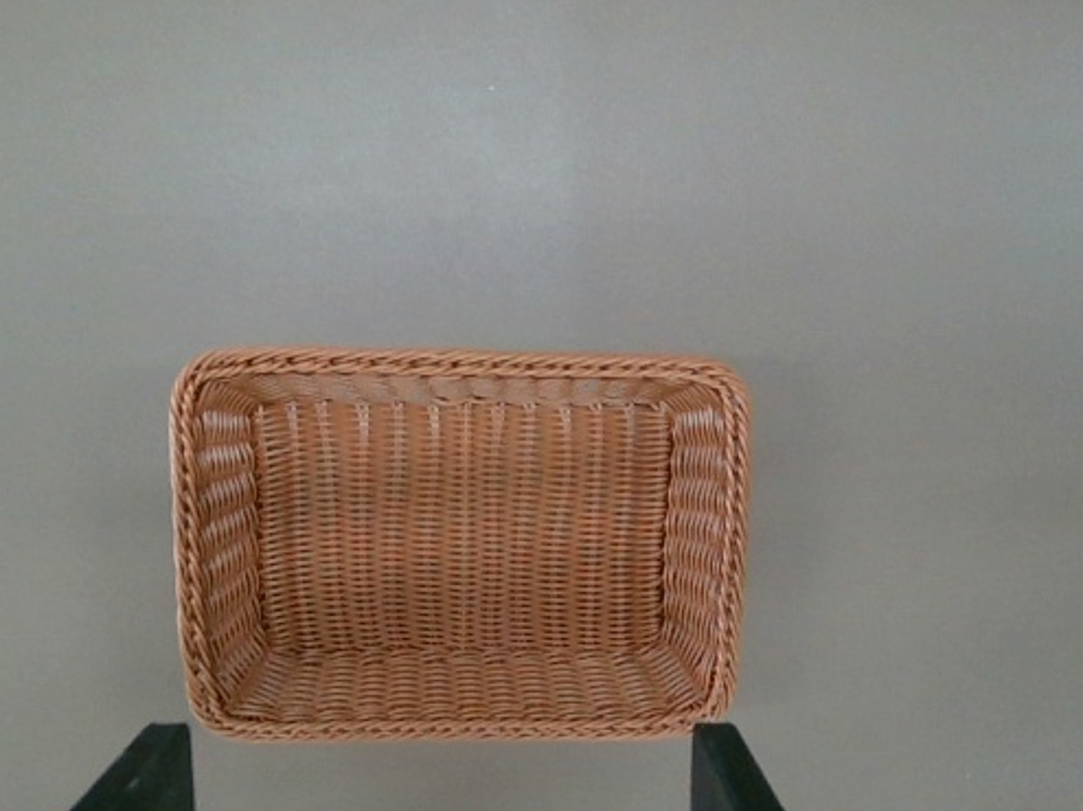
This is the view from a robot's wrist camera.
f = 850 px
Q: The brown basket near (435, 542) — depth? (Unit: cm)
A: The depth of the brown basket near (435, 542) is 56.7 centimetres.
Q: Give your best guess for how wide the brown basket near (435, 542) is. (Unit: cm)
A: The physical width of the brown basket near (435, 542) comes out to 23.3 centimetres.
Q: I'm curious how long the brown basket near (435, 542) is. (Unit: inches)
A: Along its longest axis, the brown basket near (435, 542) measures 13.4 inches.
